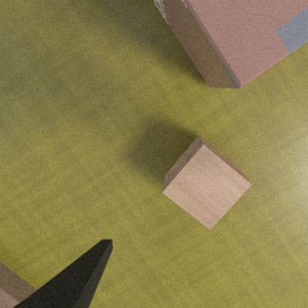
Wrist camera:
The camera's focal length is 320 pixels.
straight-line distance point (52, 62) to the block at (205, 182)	10.0 centimetres.
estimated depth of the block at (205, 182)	14.6 centimetres.
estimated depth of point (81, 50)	16.7 centimetres.
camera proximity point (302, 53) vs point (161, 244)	Point (302, 53).
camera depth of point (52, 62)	17.0 centimetres.
